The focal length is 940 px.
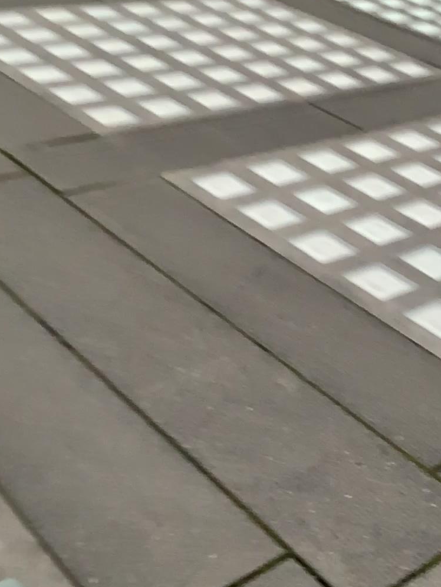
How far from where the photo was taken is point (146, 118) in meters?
4.05

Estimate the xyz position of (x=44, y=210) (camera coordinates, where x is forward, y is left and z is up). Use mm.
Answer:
(3234, 589, 279)

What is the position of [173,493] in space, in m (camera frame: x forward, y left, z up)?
(2.09, 0.10, -0.44)

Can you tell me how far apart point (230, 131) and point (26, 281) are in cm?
148

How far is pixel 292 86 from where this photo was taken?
4.59 metres

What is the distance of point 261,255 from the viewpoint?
310 cm

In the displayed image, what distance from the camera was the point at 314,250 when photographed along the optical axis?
3163 millimetres

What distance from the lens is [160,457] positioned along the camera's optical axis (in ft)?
7.19

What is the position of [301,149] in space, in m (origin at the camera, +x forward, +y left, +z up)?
(3.92, -0.34, 0.60)

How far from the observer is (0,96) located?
4145 millimetres

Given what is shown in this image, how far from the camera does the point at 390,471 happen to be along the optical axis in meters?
2.21

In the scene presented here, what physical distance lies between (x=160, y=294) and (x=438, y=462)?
1.00 m

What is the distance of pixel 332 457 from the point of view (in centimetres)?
223

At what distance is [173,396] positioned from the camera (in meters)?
2.40
